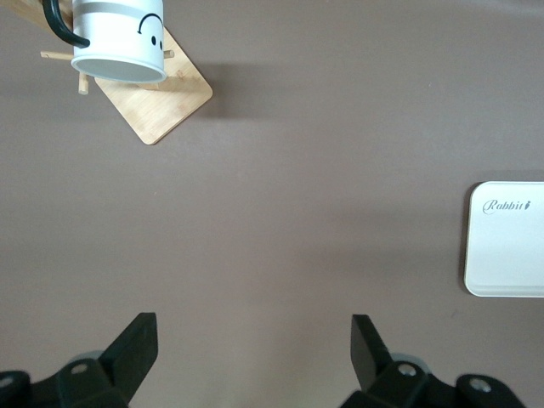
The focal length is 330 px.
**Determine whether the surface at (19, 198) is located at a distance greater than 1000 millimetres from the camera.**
No.

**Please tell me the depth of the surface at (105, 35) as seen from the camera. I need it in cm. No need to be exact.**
31 centimetres.

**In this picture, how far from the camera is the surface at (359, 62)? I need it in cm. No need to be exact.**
59 centimetres.

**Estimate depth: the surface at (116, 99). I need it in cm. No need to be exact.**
60 centimetres.

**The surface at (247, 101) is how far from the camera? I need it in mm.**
604 millimetres.

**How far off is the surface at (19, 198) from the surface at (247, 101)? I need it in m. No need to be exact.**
0.48 metres.

